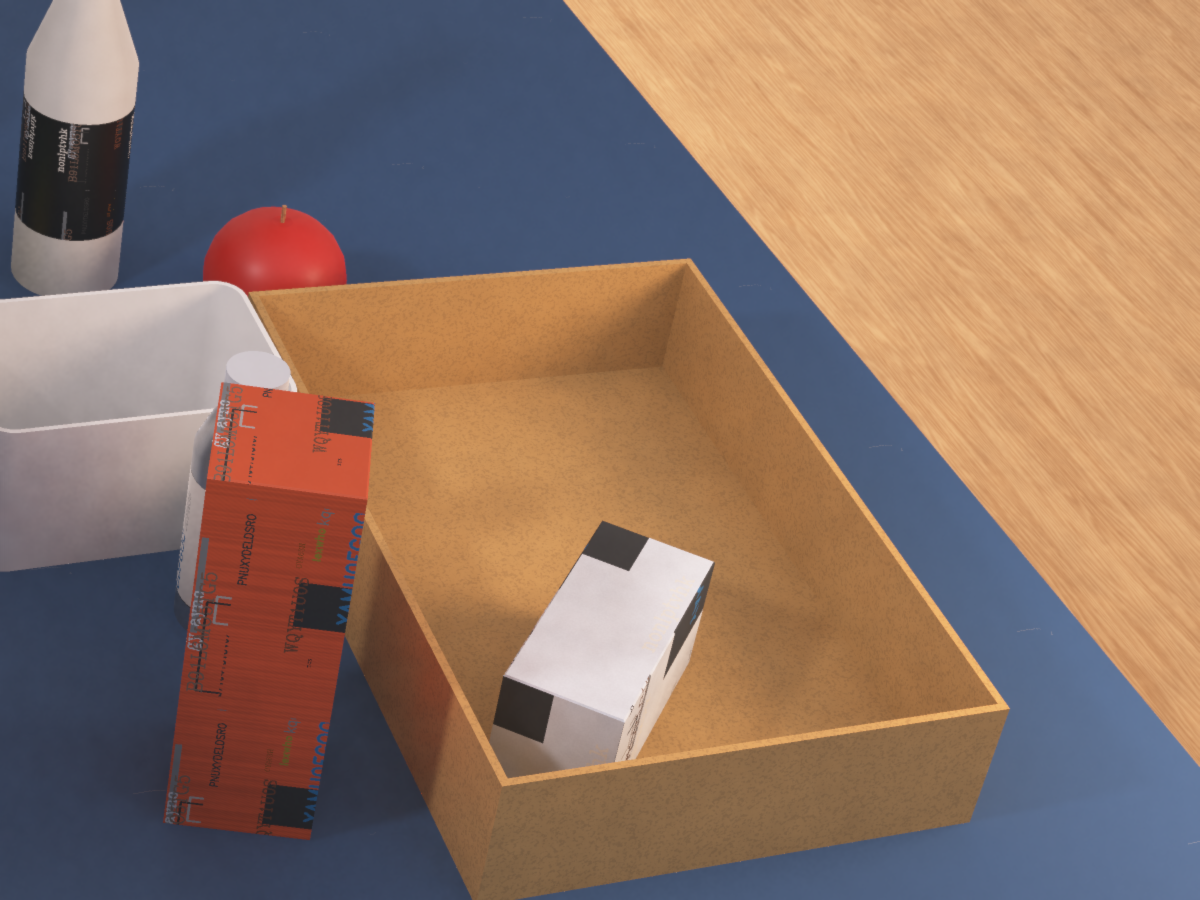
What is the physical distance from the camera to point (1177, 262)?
10.285 feet

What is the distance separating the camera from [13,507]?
4.661ft

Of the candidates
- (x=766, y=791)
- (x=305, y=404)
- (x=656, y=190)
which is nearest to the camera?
(x=305, y=404)

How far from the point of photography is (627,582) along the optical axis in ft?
4.636

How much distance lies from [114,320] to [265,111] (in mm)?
359

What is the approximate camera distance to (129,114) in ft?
5.209

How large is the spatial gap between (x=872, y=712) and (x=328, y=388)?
354mm

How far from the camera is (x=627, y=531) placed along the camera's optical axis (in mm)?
1445

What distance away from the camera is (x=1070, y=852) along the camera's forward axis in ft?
4.662

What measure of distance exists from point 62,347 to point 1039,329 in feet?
5.379

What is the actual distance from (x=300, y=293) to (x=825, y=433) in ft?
1.045

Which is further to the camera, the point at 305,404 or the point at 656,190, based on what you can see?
the point at 656,190

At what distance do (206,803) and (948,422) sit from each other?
5.220 feet

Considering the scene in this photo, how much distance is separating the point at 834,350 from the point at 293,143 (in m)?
0.363

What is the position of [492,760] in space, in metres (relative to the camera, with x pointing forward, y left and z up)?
(1.288, 0.047, -0.137)

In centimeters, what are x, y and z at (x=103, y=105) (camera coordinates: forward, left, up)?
(156.6, 26.6, 18.5)

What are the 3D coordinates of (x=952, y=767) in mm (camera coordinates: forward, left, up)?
(1392, -168, -151)

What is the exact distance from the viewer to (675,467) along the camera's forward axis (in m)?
1.609

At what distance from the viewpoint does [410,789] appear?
1373mm

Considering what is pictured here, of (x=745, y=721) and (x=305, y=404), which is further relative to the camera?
(x=745, y=721)

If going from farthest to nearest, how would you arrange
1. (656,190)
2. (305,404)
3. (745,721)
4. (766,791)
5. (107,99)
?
1. (656,190)
2. (107,99)
3. (745,721)
4. (766,791)
5. (305,404)

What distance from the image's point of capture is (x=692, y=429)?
1641 millimetres
